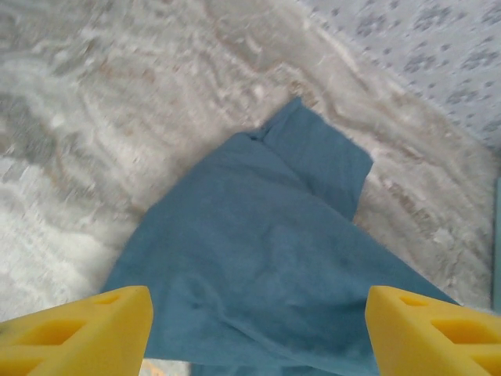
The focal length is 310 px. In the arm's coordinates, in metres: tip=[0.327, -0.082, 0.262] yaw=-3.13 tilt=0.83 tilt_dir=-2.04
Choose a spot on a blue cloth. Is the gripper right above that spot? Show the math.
Blue cloth: at (258, 258)
Where the gripper would land: (158, 284)
Gap right in the picture: about 0.081 m
Gap up in the picture: about 0.021 m
Picture right, in the arm's axes = (cos(yaw), sin(yaw)) = (cos(-3.13), sin(-3.13)) = (-1.000, -0.012)
Picture up, in the arm's axes = (-sin(yaw), cos(yaw)) = (0.012, -1.000)
Move = gap right * picture right + gap up * picture up = 0.081 * (-1.000, -0.012) + 0.021 * (0.012, -1.000) = (-0.081, -0.022) m
Goal = tip + move = (0.327, -0.082) + (-0.081, -0.022) = (0.246, -0.104) m
Length of the move = sqrt((-0.081)^2 + (-0.022)^2) = 0.084 m
Lined up (within 0.02 m)? 0.084 >= 0.02, so no
